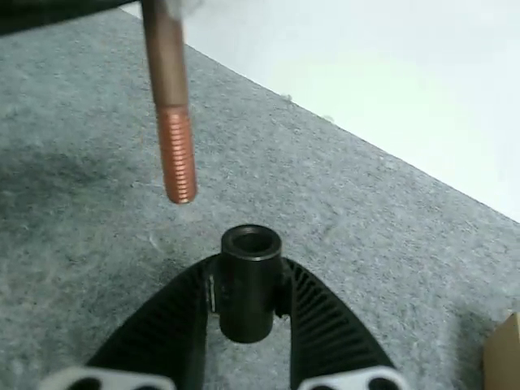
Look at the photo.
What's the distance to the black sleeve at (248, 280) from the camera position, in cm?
I'd say 11.0cm.

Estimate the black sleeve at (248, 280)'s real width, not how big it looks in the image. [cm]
Around 2.6cm across.

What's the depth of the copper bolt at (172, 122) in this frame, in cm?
9.8cm or so.

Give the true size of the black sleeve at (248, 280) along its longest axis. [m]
It measures roughly 0.039m.

